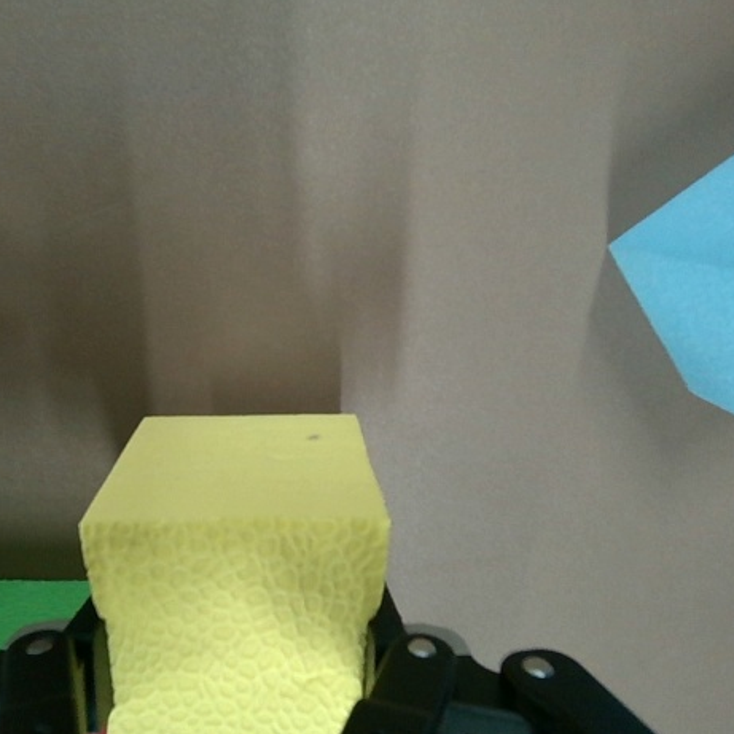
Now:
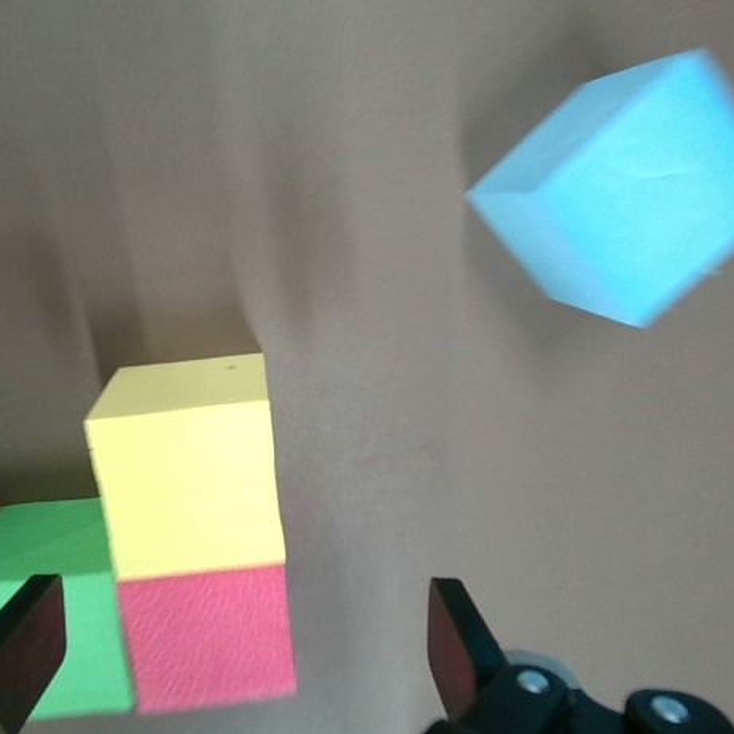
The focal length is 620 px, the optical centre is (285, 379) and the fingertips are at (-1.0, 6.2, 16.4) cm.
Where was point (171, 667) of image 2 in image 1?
out of view
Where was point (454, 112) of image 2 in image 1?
[611, 129]
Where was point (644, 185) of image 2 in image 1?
out of view
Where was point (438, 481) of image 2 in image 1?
[506, 602]
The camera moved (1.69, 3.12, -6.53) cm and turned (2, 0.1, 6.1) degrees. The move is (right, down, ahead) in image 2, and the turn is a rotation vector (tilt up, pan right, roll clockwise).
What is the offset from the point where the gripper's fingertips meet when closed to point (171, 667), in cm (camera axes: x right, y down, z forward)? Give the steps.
Same point in image 1: out of view, so can't triangulate
Depth ≈ 22.0 cm
Right of the camera = (x − centre x) × depth / focal length = (171 − 285) × 22.0 / 620 = -4.0 cm
Down from the camera = (y − centre y) × depth / focal length = (667 − 379) × 22.0 / 620 = 10.2 cm
From the fingertips = (right, down, depth) − fingertips = (-4.0, 10.2, 22.0) − (-1.0, 6.2, 16.4) = (-3.0, 4.0, 5.6) cm
Would closing now pinch that exact spot? no
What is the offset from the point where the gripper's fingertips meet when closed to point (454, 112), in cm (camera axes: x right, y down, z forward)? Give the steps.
Same point in image 1: (611, 129)
Lens distortion: small
Corrected for the turn = (611, 129) rotated by (-2, -0.1, -6.1) degrees = (578, 122)
Disparity in x = 578 − 454 = 124 px
Pixels from centre = 578 − 285 = 293 px
Depth = (focal length × move right − pixels from centre × move ahead) / disparity = (620 × 1.69 − 293 × (-6.53)) / 124 = (1047.8 − (-1913.29)) / 124 = 2961.09 / 124 = 23.9 cm
Right of the camera = (x − centre x) × depth / focal length = (454 − 285) × 23.9 / 620 = 6.5 cm
Down from the camera = (y − centre y) × depth / focal length = (112 − 379) × 23.9 / 620 = -10.3 cm
From the fingertips = (right, down, depth) − fingertips = (6.5, -10.3, 23.9) − (-1.0, 6.2, 16.4) = (7.5, -16.5, 7.5) cm
Would closing now pinch that exact spot? no
